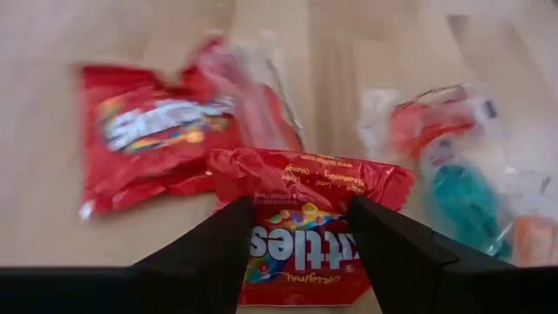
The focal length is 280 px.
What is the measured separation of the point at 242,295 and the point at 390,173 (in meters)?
0.072

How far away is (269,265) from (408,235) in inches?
1.89

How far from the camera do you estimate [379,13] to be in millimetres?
191

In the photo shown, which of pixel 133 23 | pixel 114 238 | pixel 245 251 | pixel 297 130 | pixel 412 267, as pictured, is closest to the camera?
pixel 412 267

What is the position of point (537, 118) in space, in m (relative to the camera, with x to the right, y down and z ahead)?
(0.141, -0.023, 0.154)

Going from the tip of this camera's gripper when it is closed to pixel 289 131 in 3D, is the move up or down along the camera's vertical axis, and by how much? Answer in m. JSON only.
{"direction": "up", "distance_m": 0.032}

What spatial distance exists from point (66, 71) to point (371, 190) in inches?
6.68

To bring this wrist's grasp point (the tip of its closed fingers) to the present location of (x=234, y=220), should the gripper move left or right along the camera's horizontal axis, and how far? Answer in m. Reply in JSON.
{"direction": "left", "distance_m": 0.024}

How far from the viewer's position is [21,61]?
155 millimetres

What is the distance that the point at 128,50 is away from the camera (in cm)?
16.3

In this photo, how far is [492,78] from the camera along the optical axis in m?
0.167

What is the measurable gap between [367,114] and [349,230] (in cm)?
7.0

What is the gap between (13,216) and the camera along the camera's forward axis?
115 millimetres

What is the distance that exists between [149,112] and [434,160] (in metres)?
0.132

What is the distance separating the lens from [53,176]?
0.124 meters

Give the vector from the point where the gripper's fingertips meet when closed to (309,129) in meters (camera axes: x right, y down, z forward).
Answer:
(0.004, -0.034, 0.032)

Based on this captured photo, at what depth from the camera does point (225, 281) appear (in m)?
0.073

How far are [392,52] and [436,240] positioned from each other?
137 millimetres

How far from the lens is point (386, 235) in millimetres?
79

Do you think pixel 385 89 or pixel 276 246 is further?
pixel 385 89

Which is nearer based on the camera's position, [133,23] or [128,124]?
[128,124]

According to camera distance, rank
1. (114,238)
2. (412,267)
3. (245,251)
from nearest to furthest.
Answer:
(412,267), (245,251), (114,238)

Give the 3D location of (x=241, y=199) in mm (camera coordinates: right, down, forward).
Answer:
(-14, 14, 101)

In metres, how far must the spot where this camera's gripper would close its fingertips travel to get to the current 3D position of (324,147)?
0.039

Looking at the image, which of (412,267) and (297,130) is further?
(297,130)

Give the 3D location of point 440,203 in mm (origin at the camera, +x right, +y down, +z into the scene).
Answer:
(67, 18, 117)

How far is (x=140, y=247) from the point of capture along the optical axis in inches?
4.40
